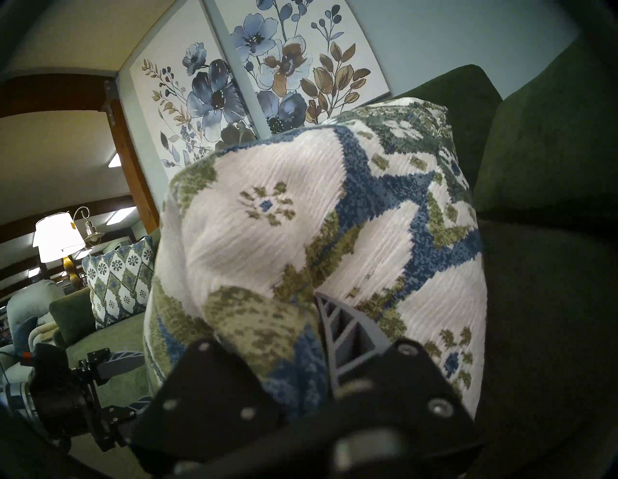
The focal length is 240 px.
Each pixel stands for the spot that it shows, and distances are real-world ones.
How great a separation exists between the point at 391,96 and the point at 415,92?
0.353 m

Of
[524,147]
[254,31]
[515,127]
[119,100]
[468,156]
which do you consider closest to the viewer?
[524,147]

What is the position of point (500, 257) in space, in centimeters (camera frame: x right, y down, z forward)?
(27.9, 2.9, 30.0)

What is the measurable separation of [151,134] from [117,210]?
4.081 metres

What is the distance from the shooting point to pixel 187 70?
1295mm

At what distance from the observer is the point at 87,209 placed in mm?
3639

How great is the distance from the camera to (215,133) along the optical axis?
1353 mm

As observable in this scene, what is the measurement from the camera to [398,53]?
0.911 meters

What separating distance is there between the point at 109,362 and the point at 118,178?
4660mm

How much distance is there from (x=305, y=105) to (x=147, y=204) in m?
1.488

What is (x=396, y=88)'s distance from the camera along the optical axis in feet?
3.159

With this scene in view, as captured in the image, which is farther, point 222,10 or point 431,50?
point 222,10

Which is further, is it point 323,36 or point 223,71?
point 223,71

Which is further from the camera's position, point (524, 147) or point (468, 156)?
point (468, 156)

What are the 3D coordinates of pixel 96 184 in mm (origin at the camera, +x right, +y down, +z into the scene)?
(-3487, -888, 3397)

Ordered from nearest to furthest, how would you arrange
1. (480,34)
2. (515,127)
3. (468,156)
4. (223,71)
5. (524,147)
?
(524,147) → (515,127) → (468,156) → (480,34) → (223,71)

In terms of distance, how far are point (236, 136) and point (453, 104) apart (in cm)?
109.7

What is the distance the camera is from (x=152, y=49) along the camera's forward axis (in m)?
1.346

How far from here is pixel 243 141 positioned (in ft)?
4.266

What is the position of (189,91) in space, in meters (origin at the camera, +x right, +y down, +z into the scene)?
(-0.719, -0.909, 1.335)

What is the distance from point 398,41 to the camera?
2.928ft

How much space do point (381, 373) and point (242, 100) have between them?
1469 mm

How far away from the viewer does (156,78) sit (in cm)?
140.4
